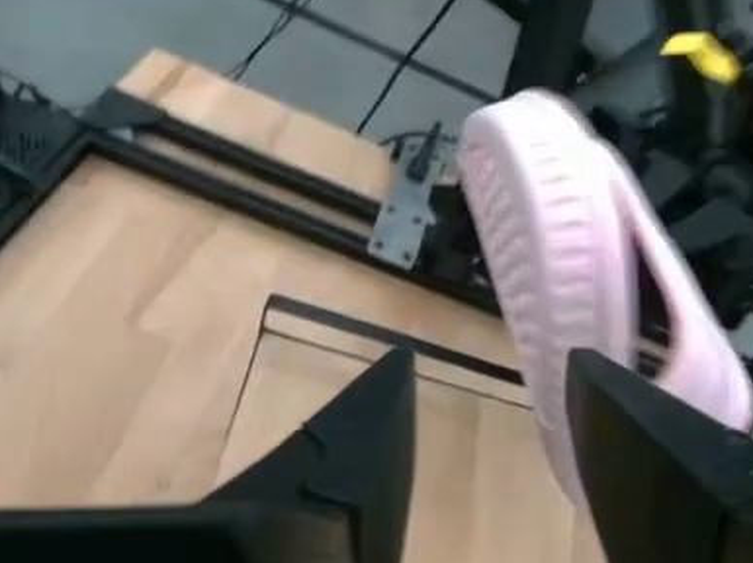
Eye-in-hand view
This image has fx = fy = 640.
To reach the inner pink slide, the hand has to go right.
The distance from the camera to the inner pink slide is 6.1 in.
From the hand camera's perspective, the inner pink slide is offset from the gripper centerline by 0.6 in up.
